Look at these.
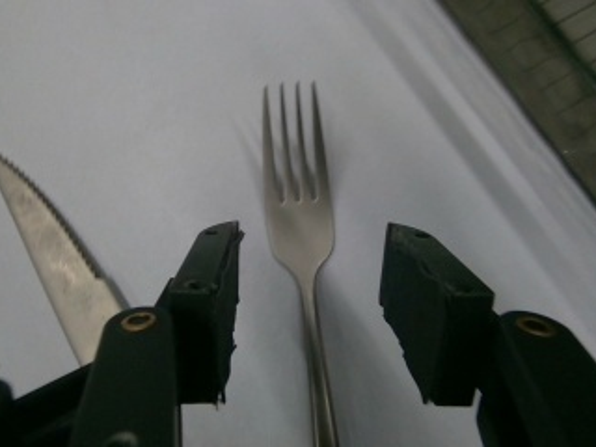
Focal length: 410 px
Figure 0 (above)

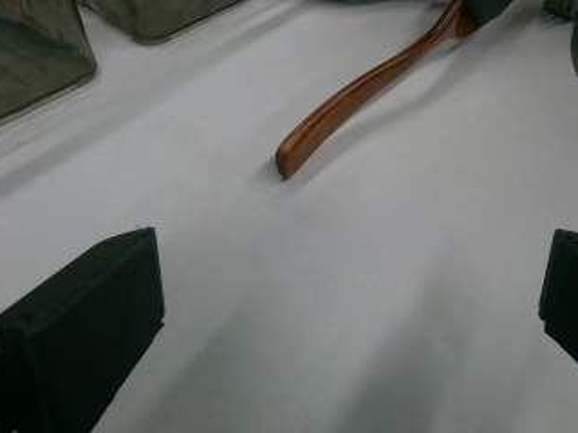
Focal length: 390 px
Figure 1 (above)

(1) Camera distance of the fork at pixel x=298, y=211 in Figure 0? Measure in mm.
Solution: 147mm
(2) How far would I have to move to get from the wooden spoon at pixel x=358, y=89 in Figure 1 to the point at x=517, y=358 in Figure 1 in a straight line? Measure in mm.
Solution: 124mm
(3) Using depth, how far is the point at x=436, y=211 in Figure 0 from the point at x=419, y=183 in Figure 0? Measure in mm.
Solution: 12mm
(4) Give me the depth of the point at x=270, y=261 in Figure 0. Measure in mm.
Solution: 143mm
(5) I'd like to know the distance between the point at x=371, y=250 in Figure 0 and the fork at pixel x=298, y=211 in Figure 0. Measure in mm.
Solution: 29mm
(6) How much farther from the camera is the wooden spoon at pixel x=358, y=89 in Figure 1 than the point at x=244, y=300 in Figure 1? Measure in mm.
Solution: 48mm
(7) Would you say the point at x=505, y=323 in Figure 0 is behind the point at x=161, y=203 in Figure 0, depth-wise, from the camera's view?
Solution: no
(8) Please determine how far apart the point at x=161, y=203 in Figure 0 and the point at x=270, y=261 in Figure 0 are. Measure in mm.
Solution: 45mm
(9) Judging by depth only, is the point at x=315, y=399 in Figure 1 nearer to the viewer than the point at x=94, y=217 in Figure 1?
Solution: yes
